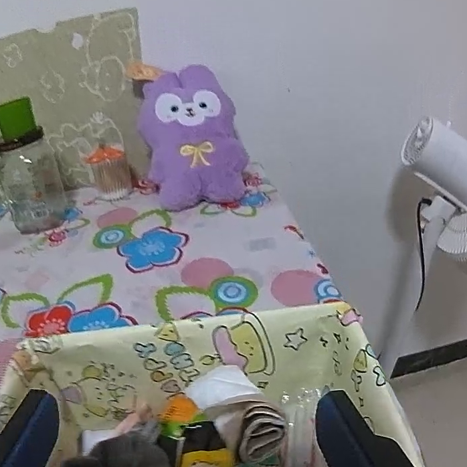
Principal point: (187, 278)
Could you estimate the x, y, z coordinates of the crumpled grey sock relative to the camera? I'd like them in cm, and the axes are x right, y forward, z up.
(-2.7, 15.1, -7.0)
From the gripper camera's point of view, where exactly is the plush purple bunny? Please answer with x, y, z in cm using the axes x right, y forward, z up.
(1.0, 51.8, 20.2)
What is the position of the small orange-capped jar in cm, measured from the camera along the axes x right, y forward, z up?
(-11.0, 57.7, 16.9)
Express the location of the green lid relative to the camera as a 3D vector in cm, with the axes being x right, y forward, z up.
(-22.1, 47.0, 21.9)
